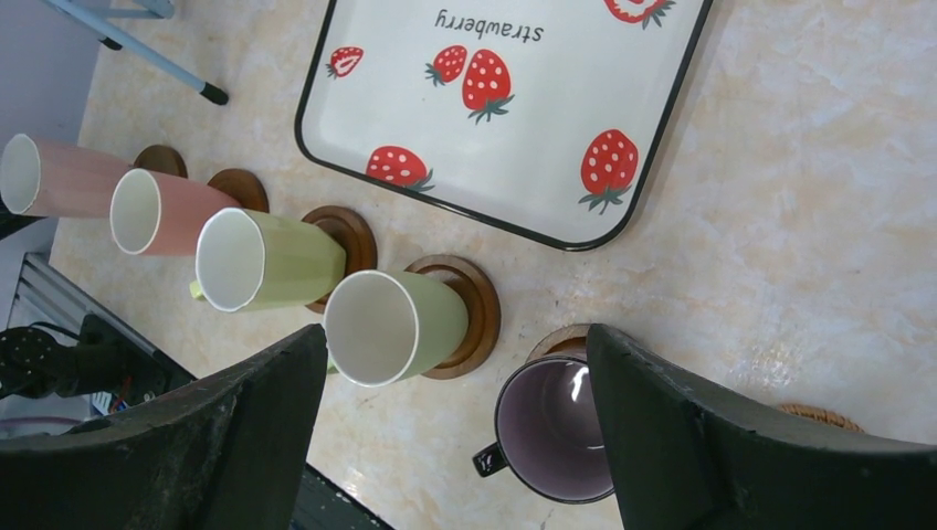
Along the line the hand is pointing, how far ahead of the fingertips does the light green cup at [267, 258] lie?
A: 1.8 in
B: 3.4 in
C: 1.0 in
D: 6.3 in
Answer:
D
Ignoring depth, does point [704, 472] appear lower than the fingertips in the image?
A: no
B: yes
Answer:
B
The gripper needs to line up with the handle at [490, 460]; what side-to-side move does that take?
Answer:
right by 0.7 in
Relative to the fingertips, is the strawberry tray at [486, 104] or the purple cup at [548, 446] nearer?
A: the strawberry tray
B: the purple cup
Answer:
B
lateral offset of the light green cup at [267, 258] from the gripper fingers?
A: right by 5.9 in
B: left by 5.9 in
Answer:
B
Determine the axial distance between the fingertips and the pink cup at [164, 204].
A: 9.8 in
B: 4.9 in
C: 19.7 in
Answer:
A
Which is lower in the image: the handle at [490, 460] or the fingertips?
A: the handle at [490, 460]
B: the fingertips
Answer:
A
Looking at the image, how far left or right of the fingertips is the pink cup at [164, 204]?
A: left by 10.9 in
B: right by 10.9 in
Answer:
A
